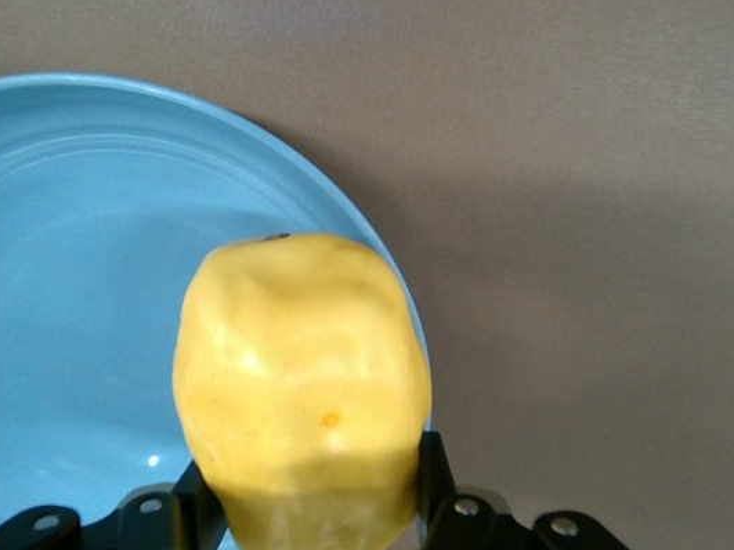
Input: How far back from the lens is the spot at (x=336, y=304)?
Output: It's about 0.124 metres away.
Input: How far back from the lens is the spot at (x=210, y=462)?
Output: It's about 0.125 metres away.
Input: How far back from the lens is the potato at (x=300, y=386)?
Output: It's about 0.119 metres away.
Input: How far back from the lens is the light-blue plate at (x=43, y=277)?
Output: It's about 0.174 metres away.
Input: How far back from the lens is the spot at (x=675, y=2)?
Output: It's about 0.157 metres away.
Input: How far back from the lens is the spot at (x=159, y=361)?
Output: It's about 0.185 metres away.
